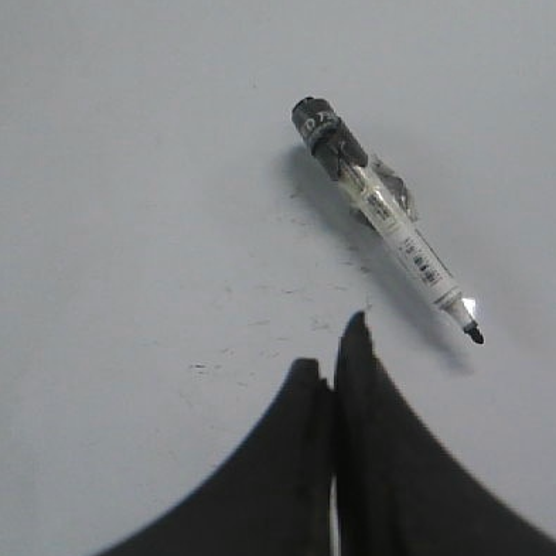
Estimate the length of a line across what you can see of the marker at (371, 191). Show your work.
Real size: about 13.1 cm
Edges: (300, 101), (477, 325)
Apparent size = sqrt((477 - 300)^2 + (325 - 101)^2) = 285 px
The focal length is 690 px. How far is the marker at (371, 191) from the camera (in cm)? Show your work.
Depth = focal length * real size / apparent size = 690 * 13.1 / 285 = 31.7 cm
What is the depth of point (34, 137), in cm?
36.4
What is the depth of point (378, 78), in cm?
35.4
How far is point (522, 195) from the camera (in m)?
0.335
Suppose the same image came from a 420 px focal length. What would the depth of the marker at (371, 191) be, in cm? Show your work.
Depth = focal length * real size / apparent size = 420 * 13.1 / 285 = 19.3 cm
